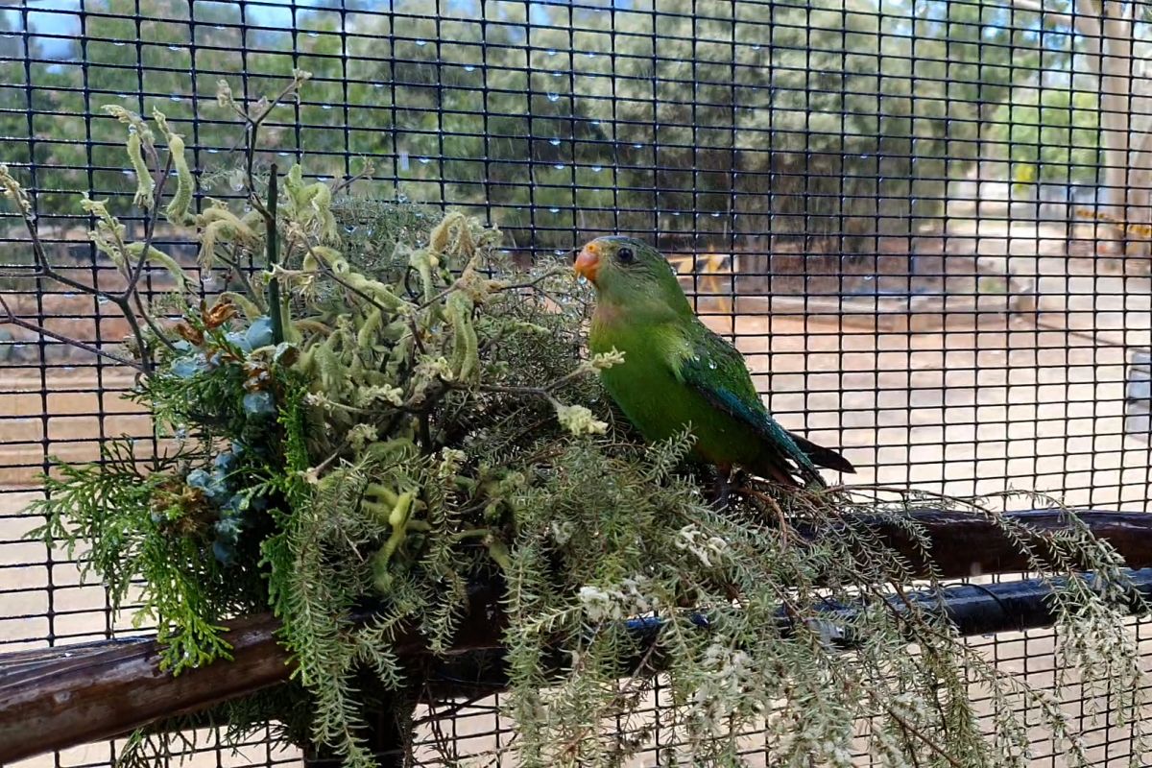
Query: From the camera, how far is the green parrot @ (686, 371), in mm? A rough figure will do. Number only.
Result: 607
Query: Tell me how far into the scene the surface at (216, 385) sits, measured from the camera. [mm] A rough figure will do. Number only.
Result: 484
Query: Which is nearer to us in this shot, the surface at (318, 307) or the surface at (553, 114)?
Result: surface at (318, 307)
